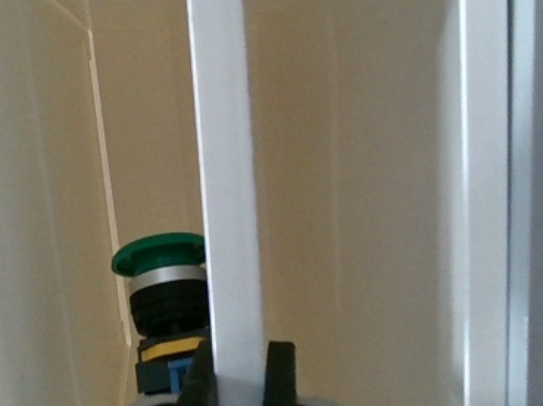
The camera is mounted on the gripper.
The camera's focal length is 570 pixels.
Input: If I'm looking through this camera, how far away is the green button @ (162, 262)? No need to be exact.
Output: 8 inches
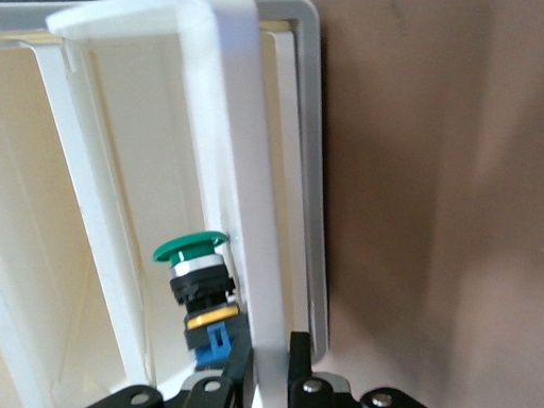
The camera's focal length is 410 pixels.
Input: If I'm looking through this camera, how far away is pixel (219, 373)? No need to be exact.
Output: 5 inches
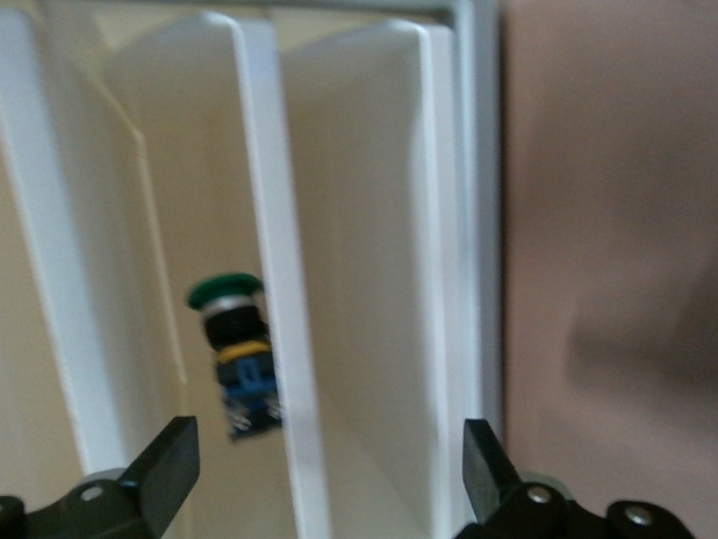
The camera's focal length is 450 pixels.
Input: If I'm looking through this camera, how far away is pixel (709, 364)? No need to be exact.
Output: 5 inches
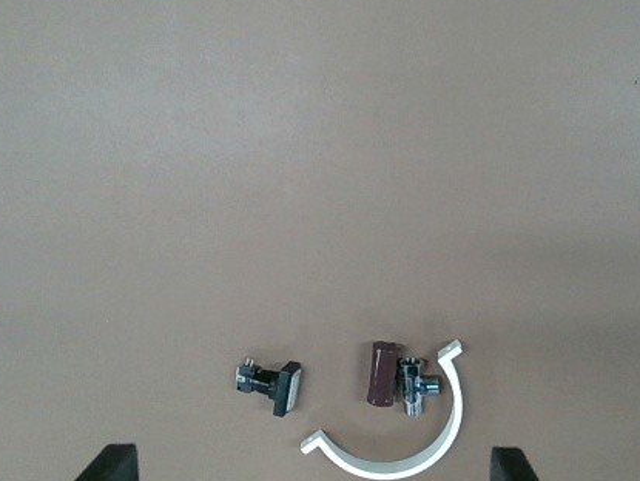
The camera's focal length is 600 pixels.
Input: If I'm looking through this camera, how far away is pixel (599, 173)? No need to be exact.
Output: 23 inches
